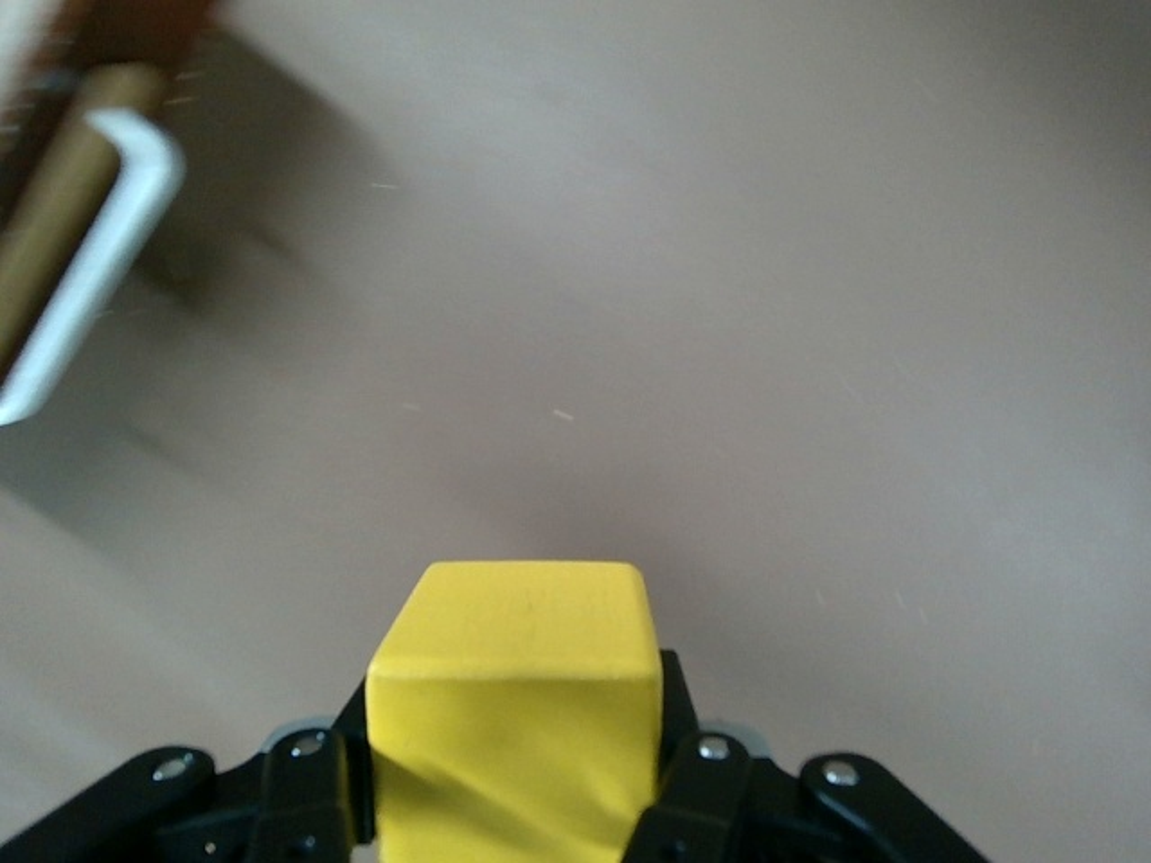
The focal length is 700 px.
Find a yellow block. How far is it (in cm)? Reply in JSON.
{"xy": [517, 684], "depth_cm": 12.1}
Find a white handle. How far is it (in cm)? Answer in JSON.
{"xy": [150, 178], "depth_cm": 30.5}
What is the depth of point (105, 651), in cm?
51.8
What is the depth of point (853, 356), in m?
0.45
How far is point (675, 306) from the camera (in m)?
0.45
